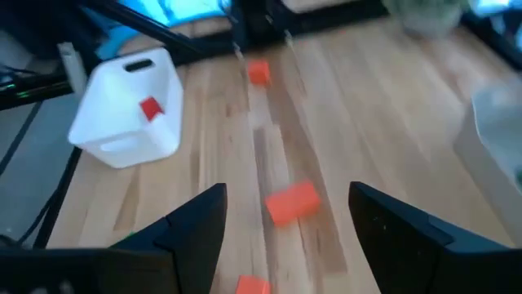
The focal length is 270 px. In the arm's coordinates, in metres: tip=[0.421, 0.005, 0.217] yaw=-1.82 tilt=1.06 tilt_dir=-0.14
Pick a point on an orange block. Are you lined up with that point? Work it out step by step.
Orange block: pixel (291, 201)
Going straight down, the gripper lands: below the picture
Gap right in the picture: about -0.017 m
Gap up in the picture: about 0.096 m
Picture right, in the arm's axes = (cos(yaw), sin(yaw)) = (cos(-1.82), sin(-1.82)) = (-0.247, -0.969)
Picture up, in the arm's axes = (-sin(yaw), cos(yaw)) = (0.969, -0.247)
Move = gap right * picture right + gap up * picture up = -0.017 * (-0.247, -0.969) + 0.096 * (0.969, -0.247) = (0.097, -0.007) m
Target = tip + move = (0.421, 0.005) + (0.097, -0.007) = (0.518, -0.002) m
Length of the move = sqrt(0.097^2 + (-0.007)^2) = 0.097 m
Lined up (within 0.02 m)? 0.097 >= 0.02, so no
